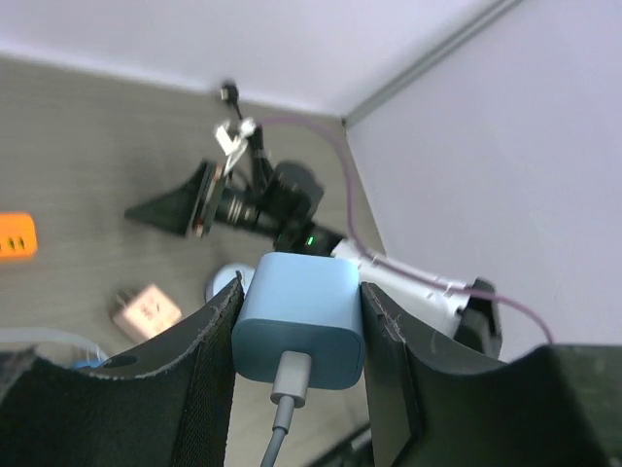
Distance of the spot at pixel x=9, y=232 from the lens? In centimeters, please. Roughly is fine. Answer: Approximately 44 cm
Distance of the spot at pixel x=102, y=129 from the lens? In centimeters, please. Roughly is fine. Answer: Approximately 59 cm
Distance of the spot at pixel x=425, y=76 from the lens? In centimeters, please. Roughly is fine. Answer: Approximately 90 cm
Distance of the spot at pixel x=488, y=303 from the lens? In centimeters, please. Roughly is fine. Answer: Approximately 45 cm
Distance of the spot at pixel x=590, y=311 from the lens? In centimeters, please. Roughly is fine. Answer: Approximately 72 cm
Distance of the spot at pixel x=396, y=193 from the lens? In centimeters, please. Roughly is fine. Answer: Approximately 99 cm
